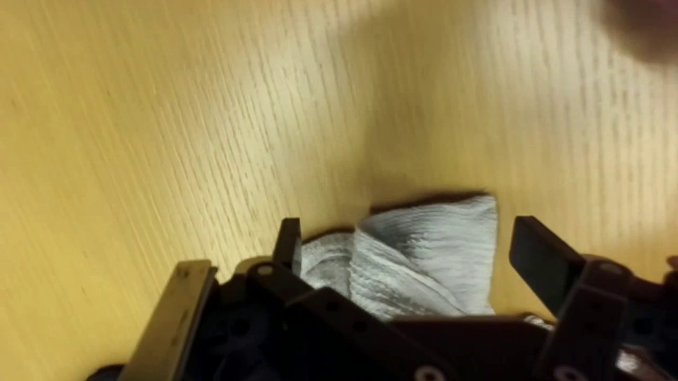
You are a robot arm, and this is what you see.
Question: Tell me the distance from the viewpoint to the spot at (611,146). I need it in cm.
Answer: 18.9

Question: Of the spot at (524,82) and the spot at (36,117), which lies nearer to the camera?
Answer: spot at (524,82)

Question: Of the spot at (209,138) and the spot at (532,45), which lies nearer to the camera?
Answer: spot at (532,45)

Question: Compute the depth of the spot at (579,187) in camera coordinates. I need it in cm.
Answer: 19.7

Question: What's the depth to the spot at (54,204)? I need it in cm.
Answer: 24.8

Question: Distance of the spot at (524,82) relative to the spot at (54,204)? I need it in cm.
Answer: 28.4

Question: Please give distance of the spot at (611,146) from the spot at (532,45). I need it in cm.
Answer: 6.3

